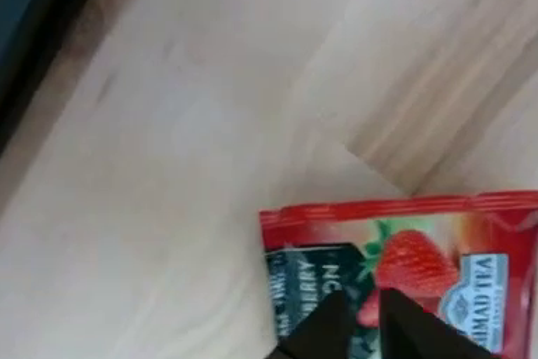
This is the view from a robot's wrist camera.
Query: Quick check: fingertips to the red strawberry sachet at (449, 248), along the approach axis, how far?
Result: roughly 1.1 centimetres
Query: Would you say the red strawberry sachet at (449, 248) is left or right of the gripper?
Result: right
